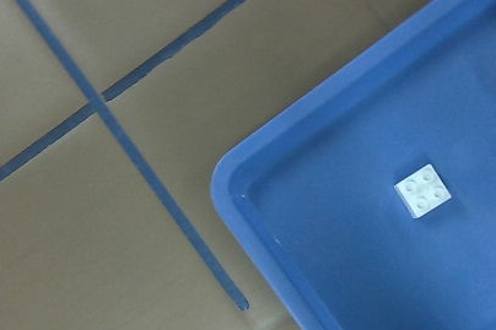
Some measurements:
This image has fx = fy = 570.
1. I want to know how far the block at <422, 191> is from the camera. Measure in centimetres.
48 centimetres.
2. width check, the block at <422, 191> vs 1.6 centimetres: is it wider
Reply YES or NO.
YES.
